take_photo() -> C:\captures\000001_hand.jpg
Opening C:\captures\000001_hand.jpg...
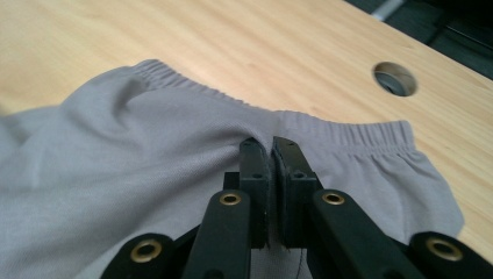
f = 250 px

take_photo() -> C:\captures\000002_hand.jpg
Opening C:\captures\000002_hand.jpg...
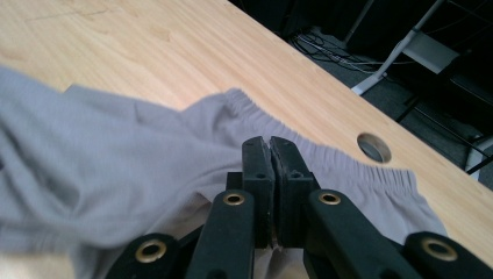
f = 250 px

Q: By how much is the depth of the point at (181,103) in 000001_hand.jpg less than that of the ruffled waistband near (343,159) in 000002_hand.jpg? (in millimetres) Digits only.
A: 120
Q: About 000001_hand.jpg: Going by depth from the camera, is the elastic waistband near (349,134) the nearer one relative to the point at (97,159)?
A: No.
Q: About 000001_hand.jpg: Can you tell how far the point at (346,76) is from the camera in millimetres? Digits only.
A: 264
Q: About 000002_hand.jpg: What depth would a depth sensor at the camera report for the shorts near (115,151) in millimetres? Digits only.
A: 217
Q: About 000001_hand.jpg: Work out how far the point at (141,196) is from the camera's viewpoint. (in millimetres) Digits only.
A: 146
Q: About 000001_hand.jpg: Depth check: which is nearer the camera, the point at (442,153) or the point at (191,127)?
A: point at (191,127)
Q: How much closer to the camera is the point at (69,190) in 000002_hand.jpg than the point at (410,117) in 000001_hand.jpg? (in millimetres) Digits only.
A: 62
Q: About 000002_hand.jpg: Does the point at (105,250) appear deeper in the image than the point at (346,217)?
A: Yes.
